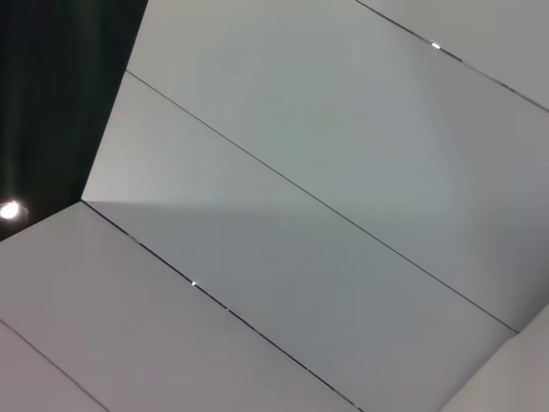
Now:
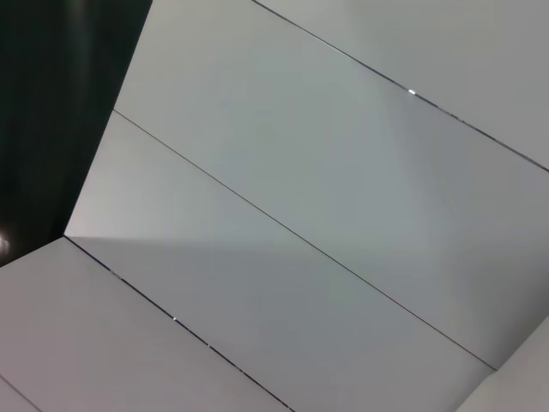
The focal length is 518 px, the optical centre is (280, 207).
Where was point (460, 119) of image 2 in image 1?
[485, 74]
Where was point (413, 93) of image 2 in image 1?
[436, 47]
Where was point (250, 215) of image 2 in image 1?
[266, 177]
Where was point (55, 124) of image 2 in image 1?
[69, 89]
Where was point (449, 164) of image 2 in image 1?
[474, 121]
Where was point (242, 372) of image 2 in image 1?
[260, 334]
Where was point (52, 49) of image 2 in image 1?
[63, 11]
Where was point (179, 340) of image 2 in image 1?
[198, 303]
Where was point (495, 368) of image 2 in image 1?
[517, 331]
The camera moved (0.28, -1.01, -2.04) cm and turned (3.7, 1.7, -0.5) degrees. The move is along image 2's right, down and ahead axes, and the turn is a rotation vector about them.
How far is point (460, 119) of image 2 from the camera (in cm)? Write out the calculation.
Match in image 1: (485, 74)
Lens distortion: small
Without the rotation = (485, 74) rotated by (-3.7, -1.7, 0.5) degrees = (466, 112)
Shift in y = 112 − 119 = -7 px, too small to triangulate
Estimated depth ≈ 99.6 cm
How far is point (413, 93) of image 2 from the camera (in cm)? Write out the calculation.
Match in image 1: (436, 47)
Lens distortion: small
Without the rotation = (436, 47) rotated by (-3.7, -1.7, 0.5) degrees = (418, 85)
Shift in y = 85 − 93 = -8 px, too small to triangulate
Estimated depth ≈ 100.8 cm
